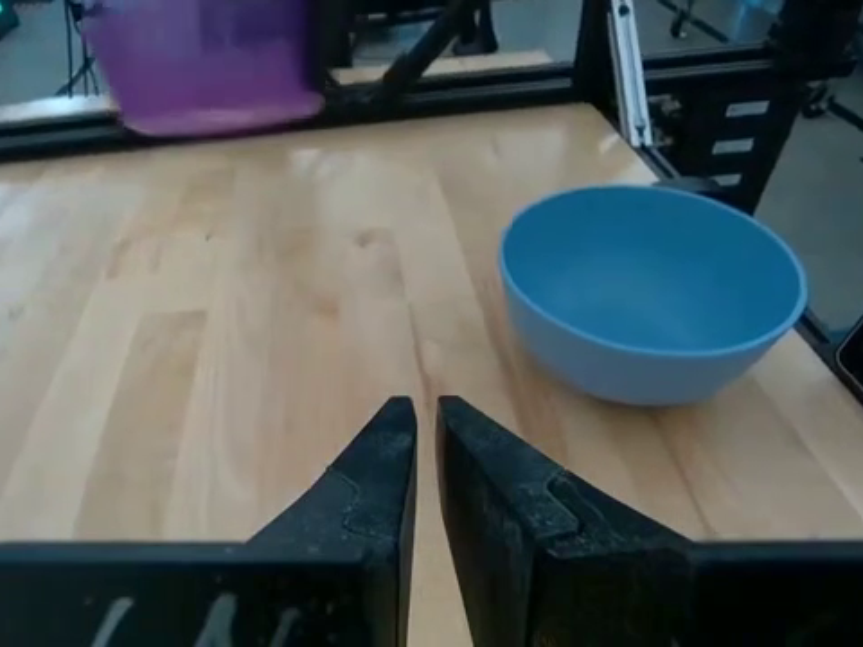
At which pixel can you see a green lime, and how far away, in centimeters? not visible
Where in the image do you see a blue bowl, and how far from the camera (in centimeters)? (x=653, y=292), 35.6 centimetres
